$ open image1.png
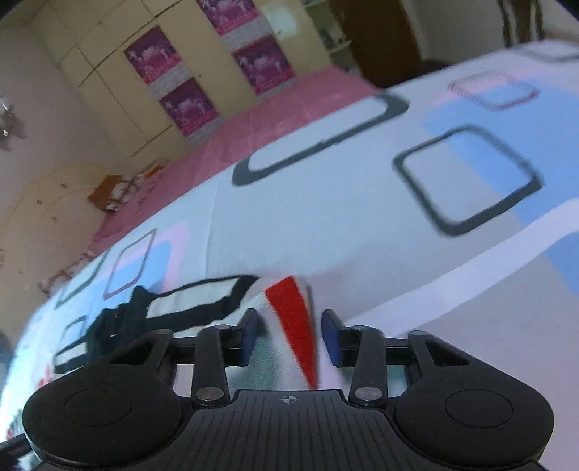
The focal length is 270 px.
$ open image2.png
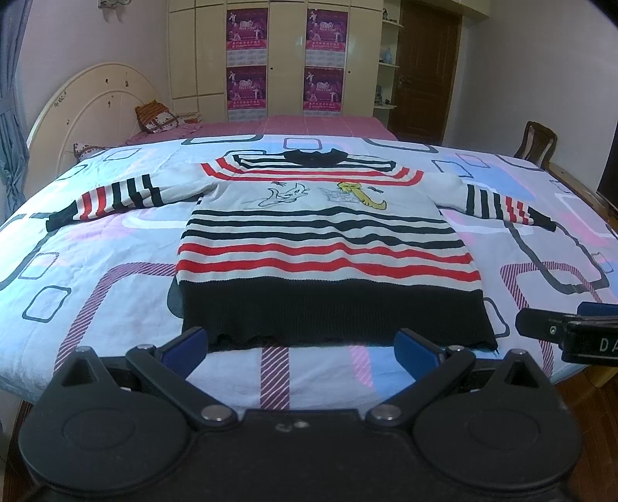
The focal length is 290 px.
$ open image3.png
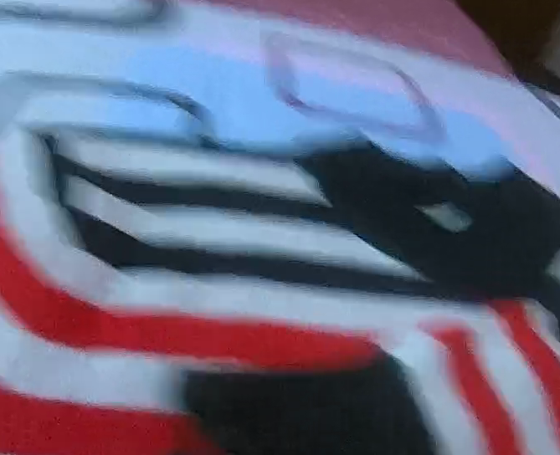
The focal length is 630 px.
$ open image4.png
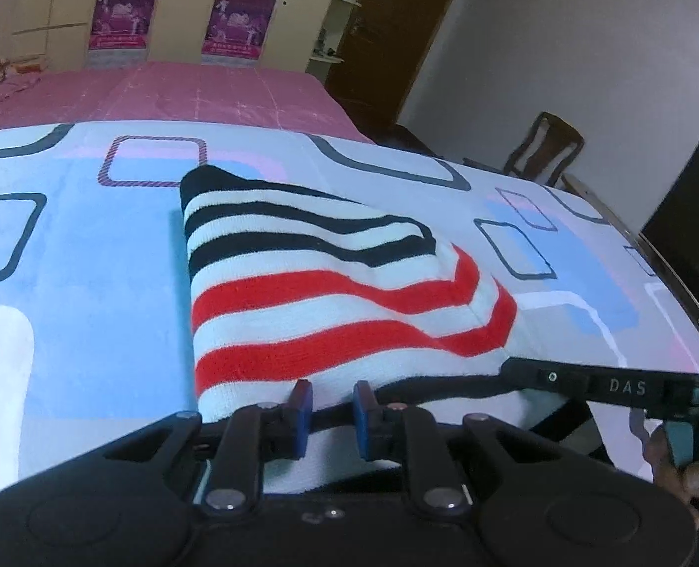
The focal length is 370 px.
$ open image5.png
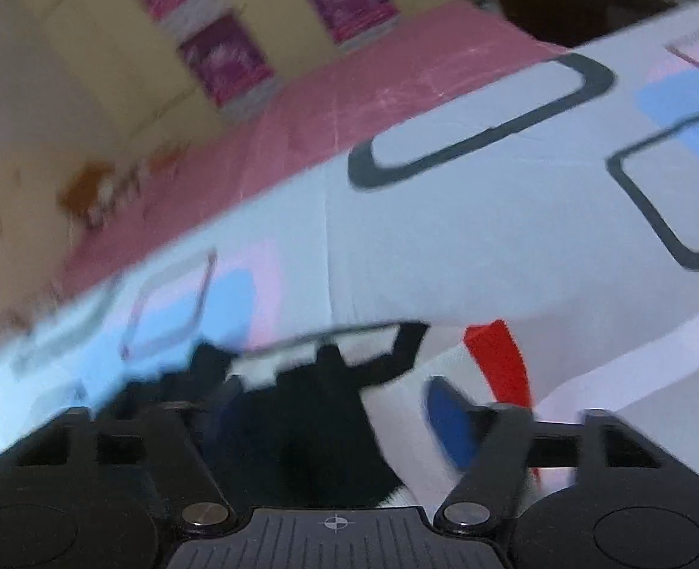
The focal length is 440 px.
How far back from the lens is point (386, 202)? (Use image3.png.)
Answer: 32.8 cm
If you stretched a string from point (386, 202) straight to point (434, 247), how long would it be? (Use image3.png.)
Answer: 3.8 cm
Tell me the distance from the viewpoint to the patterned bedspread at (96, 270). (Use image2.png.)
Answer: 34.5 cm
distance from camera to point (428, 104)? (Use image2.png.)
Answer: 295.0 cm
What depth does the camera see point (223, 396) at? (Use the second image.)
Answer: 23.1 cm
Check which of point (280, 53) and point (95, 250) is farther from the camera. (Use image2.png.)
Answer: point (280, 53)
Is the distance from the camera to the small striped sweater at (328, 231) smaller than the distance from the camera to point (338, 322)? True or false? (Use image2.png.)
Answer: false
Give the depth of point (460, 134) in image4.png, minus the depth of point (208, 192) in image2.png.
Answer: 225.3 cm
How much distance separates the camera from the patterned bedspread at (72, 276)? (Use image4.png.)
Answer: 18.1 cm
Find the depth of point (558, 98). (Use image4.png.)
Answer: 196.9 cm
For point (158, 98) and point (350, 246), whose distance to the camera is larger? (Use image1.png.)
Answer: point (158, 98)
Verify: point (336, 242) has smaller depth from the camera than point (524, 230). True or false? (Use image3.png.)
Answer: true
